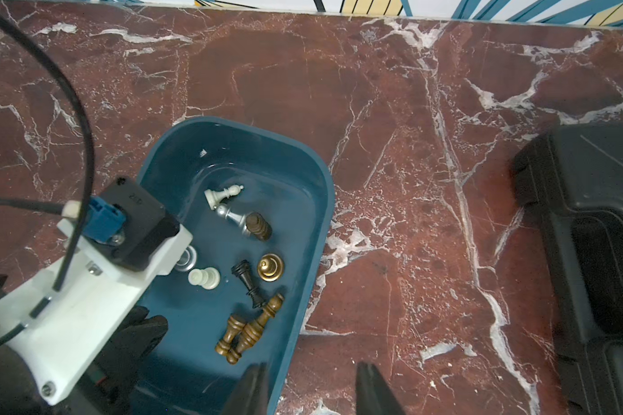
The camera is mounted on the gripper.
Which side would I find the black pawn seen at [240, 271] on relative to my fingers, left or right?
left

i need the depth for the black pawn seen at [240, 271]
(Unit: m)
0.282

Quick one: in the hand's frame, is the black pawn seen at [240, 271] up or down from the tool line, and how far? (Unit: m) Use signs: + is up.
-0.089

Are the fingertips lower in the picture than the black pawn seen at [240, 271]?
yes

